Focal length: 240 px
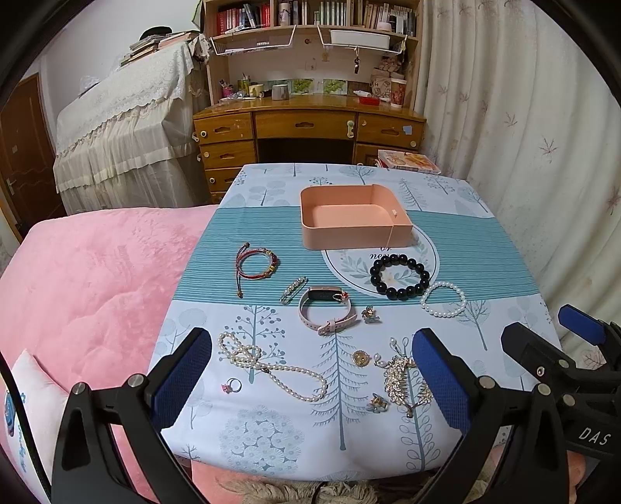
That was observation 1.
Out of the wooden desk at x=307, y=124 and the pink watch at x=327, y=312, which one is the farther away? wooden desk
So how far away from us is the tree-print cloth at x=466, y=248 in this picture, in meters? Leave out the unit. 0.387
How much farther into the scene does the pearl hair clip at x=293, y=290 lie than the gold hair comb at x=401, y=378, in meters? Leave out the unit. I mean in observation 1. 0.091
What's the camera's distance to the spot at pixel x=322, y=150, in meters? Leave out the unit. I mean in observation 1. 1.307
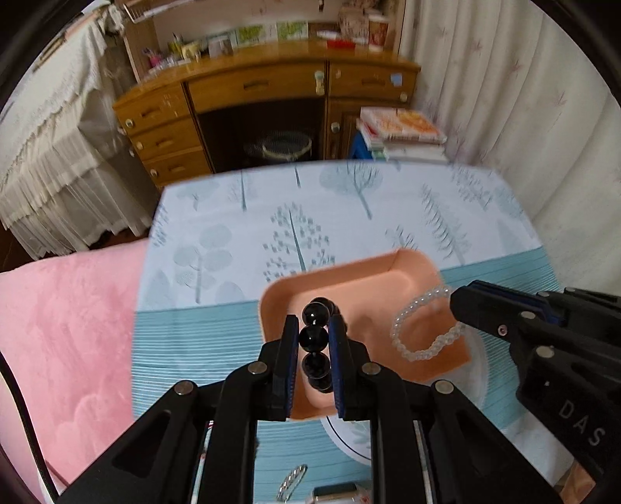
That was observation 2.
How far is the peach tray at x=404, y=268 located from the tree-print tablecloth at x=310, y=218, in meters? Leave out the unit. 0.133
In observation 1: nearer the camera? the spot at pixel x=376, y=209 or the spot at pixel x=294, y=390 spot at pixel x=294, y=390
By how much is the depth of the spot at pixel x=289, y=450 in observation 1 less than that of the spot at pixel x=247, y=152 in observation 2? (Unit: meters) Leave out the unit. 0.855
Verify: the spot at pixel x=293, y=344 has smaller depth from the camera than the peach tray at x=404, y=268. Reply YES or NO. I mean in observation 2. YES
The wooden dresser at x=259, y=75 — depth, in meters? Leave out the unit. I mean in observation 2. 0.607
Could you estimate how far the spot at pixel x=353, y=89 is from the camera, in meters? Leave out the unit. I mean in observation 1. 1.238
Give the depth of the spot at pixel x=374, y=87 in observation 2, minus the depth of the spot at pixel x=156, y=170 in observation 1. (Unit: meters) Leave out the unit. -0.413
